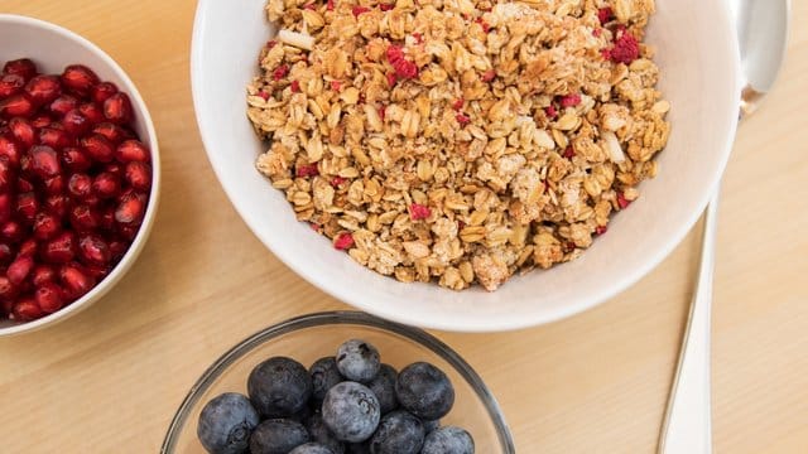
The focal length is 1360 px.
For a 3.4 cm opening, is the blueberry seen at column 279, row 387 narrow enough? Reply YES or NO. YES
